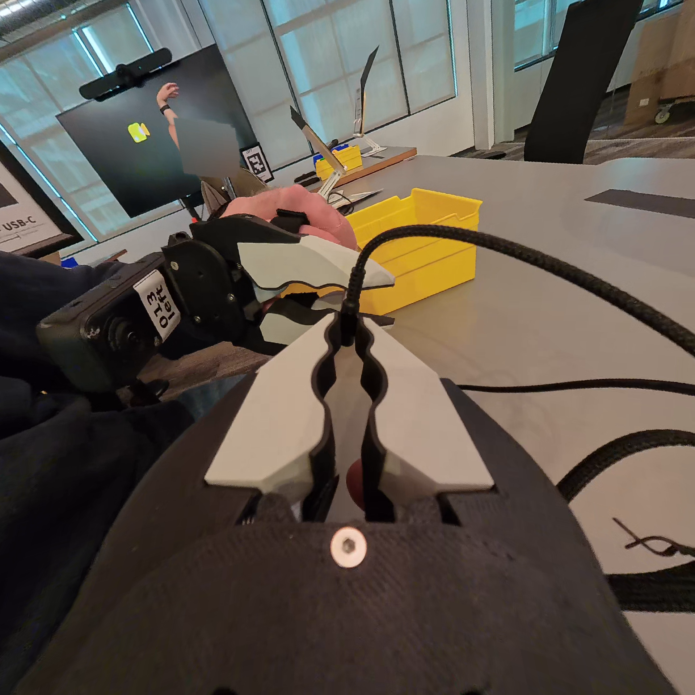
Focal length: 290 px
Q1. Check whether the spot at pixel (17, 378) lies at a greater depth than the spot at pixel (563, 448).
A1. yes

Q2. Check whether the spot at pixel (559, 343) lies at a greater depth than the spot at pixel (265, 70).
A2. no

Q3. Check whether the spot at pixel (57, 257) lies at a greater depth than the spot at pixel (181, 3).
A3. no

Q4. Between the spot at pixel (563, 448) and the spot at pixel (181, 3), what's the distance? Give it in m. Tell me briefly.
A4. Straight line: 5.349 m.

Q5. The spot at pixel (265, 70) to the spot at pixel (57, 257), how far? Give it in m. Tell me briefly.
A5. Around 4.225 m, point to point.

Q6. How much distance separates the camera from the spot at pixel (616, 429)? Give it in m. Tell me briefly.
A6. 0.204 m or so.

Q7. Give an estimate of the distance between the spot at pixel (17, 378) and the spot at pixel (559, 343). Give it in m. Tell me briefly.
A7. Around 0.517 m.

